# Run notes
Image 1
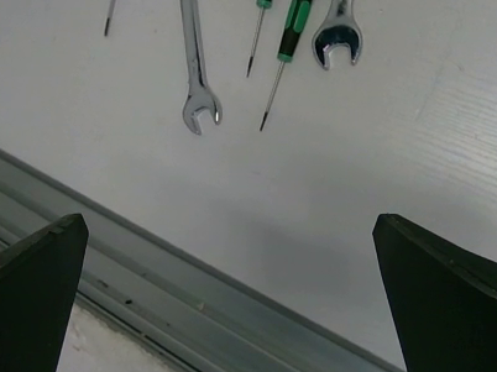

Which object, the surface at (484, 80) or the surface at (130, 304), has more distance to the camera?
the surface at (130, 304)
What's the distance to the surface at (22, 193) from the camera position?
roughly 438 mm
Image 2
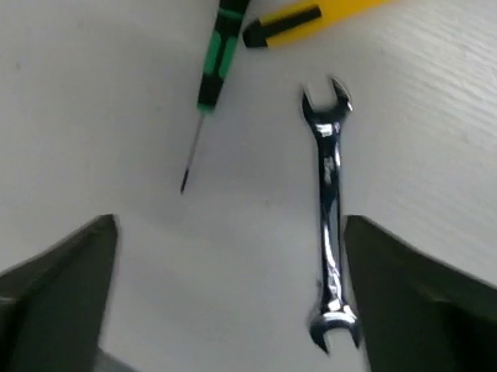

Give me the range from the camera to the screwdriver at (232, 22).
roughly 224 mm
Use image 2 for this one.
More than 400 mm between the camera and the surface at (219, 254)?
no
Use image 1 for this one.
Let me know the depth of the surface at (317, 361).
roughly 323 mm
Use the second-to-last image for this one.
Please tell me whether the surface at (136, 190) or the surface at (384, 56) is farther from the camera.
the surface at (136, 190)
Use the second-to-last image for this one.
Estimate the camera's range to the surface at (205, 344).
roughly 359 mm
